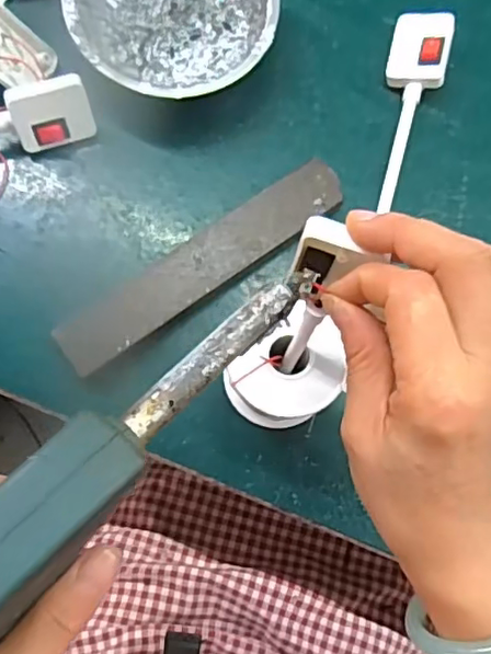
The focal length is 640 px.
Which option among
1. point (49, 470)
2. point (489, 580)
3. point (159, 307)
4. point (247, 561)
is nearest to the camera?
point (49, 470)

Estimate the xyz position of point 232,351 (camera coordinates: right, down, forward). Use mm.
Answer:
(-4, 9, 225)

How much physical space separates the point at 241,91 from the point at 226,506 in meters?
0.312

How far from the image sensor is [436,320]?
0.227 m

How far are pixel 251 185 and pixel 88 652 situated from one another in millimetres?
347

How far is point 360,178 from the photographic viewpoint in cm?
43.7

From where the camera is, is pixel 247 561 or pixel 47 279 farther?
pixel 247 561

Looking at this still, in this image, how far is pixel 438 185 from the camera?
0.442 metres

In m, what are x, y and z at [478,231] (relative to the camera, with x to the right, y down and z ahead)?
(0.157, -0.063, 0.441)

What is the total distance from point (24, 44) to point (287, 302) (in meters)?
0.289

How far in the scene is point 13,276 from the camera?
41.0 cm

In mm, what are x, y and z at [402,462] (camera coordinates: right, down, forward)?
(58, 50, 231)

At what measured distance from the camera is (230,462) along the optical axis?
0.390 metres

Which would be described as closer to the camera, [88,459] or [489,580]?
[88,459]

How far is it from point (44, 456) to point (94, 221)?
0.258m

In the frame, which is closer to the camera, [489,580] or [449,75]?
[489,580]

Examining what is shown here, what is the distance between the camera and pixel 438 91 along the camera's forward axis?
454mm

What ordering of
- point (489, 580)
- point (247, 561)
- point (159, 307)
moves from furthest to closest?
point (247, 561) > point (159, 307) > point (489, 580)

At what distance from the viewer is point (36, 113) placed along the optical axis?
408 mm

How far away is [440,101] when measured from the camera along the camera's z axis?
0.455 metres

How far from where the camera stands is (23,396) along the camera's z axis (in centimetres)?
39.0

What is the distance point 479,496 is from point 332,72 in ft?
1.047

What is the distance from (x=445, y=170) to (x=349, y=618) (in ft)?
1.094
